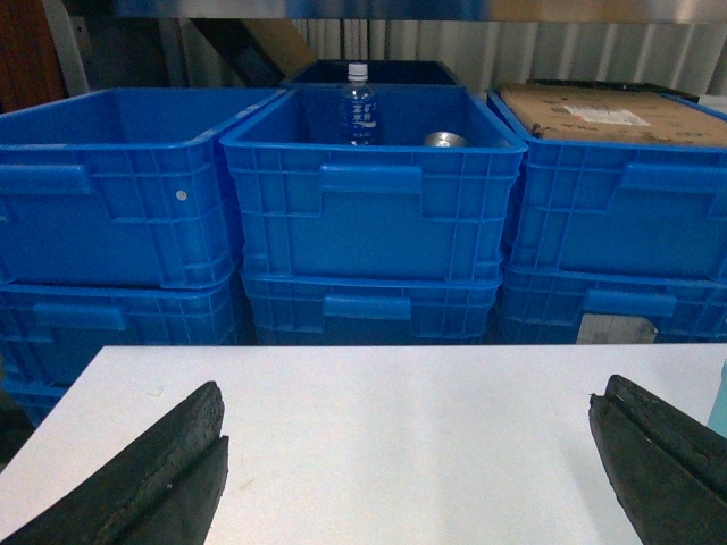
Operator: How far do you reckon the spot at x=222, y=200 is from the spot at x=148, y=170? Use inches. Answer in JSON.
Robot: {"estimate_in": 3}
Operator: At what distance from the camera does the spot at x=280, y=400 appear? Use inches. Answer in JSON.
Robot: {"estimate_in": 17}
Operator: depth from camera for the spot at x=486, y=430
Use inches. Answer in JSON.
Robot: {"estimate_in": 16}
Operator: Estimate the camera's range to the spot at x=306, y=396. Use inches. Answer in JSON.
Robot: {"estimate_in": 18}
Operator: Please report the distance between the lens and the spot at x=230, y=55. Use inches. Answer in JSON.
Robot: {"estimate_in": 46}
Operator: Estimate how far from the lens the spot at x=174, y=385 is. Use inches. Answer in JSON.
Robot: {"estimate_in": 18}
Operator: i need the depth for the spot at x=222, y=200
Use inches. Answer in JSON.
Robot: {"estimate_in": 19}
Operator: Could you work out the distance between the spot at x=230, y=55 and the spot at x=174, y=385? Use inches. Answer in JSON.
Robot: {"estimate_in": 40}
